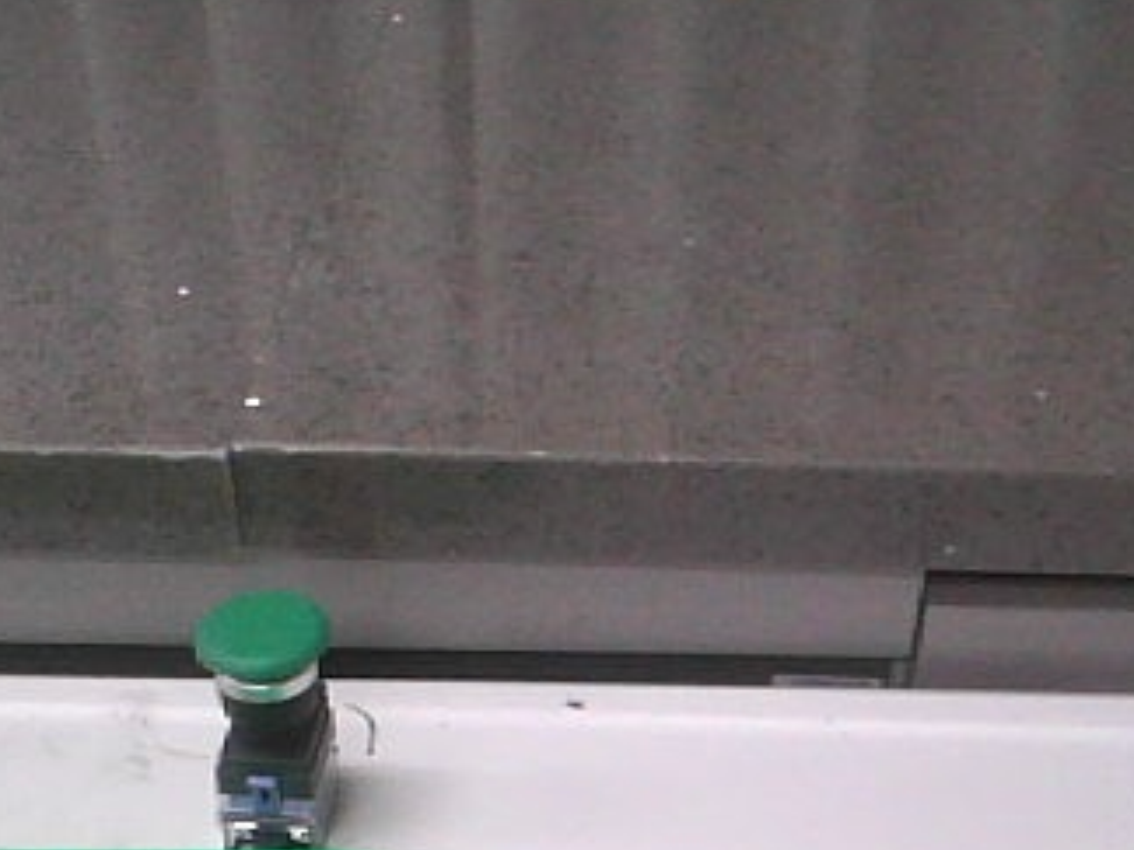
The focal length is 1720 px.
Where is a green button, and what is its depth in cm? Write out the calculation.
Location: (264, 634)
Edge pixels: (197, 638), (327, 638)
Size in pixels = 327 - 197 = 130 px
Physical size ≈ 3.6 cm
Depth = focal length · physical size / size in pixels = 1720 · 3.6 / 130 = 47.6 cm
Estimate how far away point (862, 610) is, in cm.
58.2
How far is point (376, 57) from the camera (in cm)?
83.7
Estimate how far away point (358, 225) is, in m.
0.677
